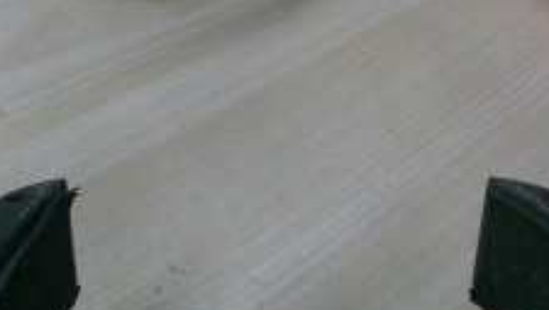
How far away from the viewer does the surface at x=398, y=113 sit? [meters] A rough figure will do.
0.16
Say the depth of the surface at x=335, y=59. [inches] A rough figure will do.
7
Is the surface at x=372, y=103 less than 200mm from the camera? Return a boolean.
True
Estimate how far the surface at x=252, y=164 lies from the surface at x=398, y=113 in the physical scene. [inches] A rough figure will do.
2
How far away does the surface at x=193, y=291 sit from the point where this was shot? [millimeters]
121
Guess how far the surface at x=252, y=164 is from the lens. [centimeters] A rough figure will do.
14
